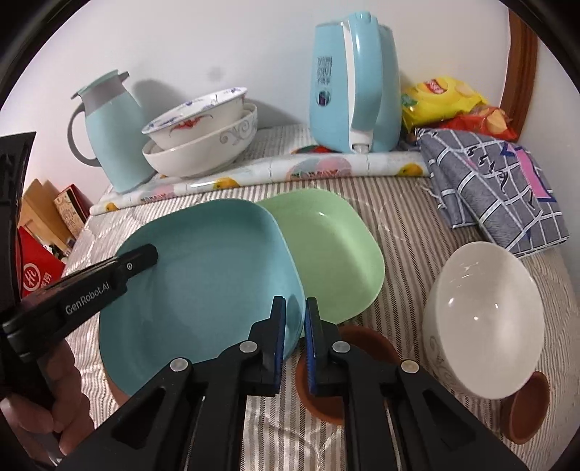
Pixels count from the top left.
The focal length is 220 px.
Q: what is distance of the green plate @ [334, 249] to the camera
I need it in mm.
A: 215 mm
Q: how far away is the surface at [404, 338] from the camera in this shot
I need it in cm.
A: 15.9 cm
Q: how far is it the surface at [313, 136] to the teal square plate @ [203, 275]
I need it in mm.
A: 278 mm
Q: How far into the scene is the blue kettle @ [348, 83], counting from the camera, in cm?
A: 21.1 cm
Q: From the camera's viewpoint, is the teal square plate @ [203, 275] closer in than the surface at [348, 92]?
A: Yes
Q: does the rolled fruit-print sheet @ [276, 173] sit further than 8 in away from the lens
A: Yes
